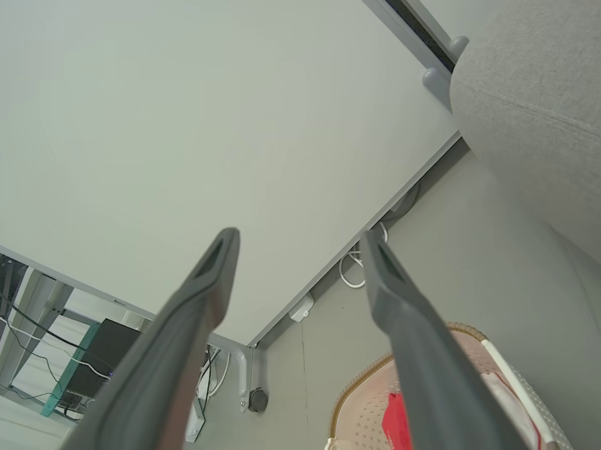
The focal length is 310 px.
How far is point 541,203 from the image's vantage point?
319mm

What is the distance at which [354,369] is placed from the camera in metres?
0.715

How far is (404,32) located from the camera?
2.008 feet

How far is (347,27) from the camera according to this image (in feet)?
1.955

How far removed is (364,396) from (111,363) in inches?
70.56

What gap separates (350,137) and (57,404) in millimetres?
1825

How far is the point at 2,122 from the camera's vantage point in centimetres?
61.8

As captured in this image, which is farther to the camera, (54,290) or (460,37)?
(54,290)

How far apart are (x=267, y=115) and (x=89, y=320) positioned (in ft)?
6.636

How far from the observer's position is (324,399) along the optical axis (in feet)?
2.435

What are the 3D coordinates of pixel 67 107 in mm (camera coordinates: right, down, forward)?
(-481, -243, 619)

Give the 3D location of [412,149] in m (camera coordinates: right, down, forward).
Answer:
(0.273, -0.186, 0.741)

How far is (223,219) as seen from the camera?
2.577 ft

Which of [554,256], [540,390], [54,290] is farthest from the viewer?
[54,290]

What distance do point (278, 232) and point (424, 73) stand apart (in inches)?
20.01

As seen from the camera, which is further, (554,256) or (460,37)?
(460,37)

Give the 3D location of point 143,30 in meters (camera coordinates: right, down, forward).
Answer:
(-0.296, -0.367, 0.565)

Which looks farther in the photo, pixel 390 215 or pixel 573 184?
pixel 390 215

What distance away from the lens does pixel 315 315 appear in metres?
0.954

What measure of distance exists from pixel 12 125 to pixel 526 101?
892 mm

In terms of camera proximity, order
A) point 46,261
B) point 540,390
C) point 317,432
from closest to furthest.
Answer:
point 540,390, point 317,432, point 46,261

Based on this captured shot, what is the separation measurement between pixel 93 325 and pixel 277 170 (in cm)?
174.2

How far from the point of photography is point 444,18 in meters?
0.605
